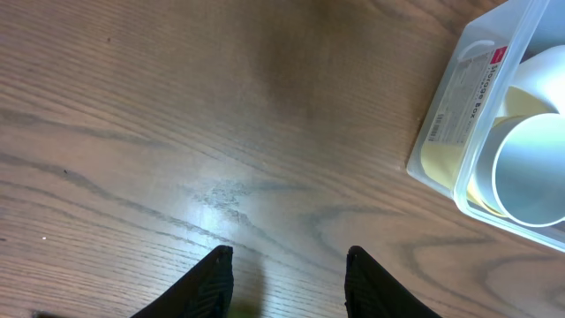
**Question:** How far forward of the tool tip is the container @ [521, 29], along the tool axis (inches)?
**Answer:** roughly 5.6 inches

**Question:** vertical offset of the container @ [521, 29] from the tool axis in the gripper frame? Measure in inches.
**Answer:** 2.7 inches up

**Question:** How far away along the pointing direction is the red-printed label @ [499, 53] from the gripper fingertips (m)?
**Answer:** roughly 0.148 metres

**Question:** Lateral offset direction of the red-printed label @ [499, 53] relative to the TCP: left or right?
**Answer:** right

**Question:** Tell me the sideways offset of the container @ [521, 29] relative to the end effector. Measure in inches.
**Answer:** 6.3 inches to the right

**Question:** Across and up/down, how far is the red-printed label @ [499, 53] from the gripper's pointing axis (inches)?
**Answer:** 6.1 inches to the right, 2.0 inches up

